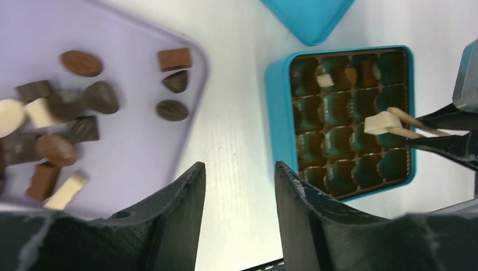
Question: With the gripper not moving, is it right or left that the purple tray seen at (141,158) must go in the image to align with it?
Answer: Right.

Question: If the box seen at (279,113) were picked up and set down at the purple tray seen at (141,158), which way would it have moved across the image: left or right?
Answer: Left.

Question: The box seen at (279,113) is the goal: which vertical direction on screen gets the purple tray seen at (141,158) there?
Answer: Up.

